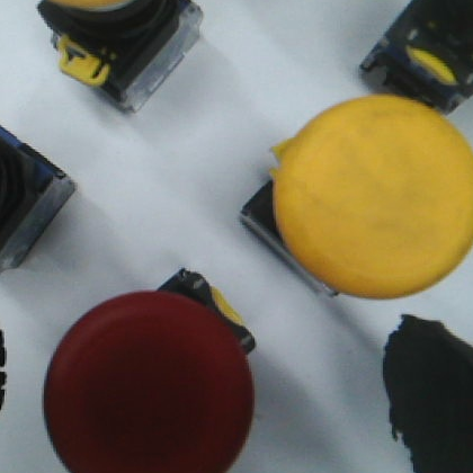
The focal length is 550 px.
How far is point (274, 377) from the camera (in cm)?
17.3
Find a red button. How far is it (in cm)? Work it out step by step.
Location: (150, 395)
Opposite edges: (44, 399), (252, 399)
Apparent size = 252 - 44 = 208 px
Physical size ≈ 3.8 cm
Depth = focal length × physical size / apparent size = 550 × 3.8 / 208 = 10.0 cm
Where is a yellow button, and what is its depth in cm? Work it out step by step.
Location: (378, 180)
Opposite edges: (310, 122), (449, 273)
Apparent size = √((449 - 310)² + (273 - 122)²) = 205 px
Physical size ≈ 3.7 cm
Depth = focal length × physical size / apparent size = 550 × 3.7 / 205 = 9.9 cm
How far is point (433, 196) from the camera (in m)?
0.10
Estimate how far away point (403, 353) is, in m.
0.11
